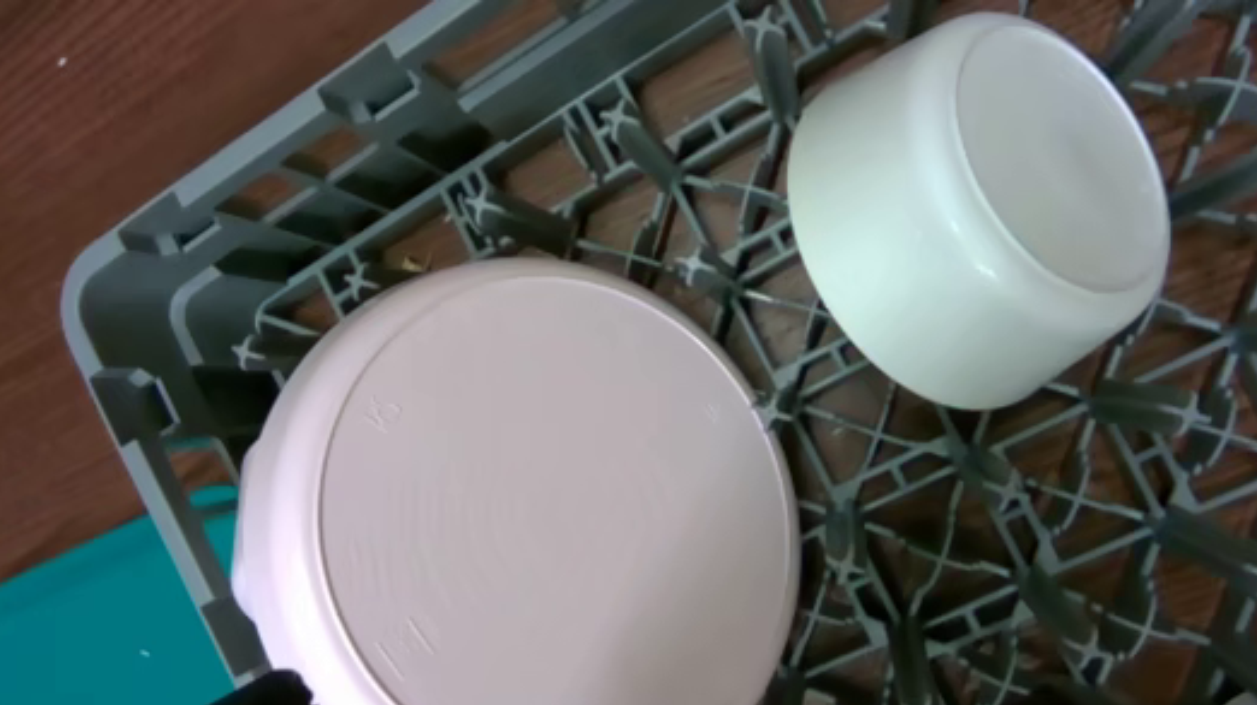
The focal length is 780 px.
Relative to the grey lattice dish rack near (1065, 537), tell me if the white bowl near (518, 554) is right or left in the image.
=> left
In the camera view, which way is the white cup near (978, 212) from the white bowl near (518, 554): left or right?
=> right
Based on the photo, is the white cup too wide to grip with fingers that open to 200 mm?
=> No.
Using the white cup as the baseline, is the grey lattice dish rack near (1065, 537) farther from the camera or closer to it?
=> farther
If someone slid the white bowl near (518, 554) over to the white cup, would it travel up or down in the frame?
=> up
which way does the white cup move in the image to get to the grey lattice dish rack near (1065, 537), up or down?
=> down
